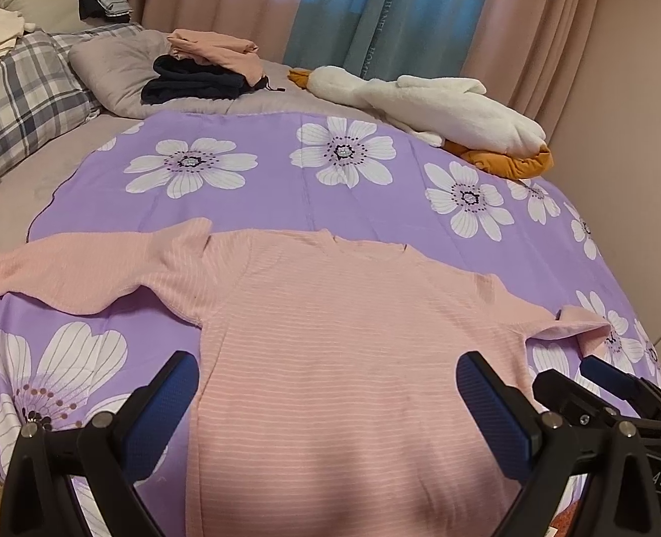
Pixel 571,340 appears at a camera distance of 40.2 cm.
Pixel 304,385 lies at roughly 25.3 cm from the camera.
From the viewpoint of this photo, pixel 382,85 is 78.7 cm away.
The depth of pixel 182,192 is 42.2 cm.
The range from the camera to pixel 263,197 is 47.3 cm.
